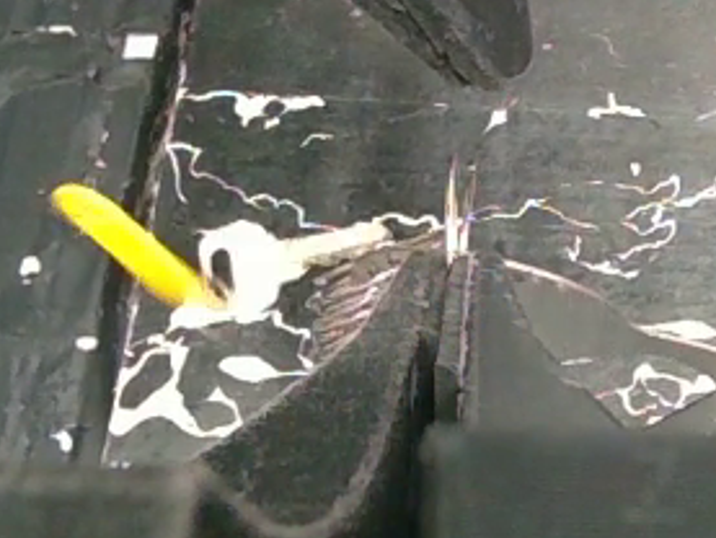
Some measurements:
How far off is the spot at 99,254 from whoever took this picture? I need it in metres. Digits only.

0.335

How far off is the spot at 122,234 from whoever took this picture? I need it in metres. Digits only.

0.317

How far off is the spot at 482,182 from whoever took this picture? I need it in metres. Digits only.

0.321

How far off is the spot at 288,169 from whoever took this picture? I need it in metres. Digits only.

0.332

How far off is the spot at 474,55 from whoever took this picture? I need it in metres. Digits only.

0.176

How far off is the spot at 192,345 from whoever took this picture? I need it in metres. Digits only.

0.320

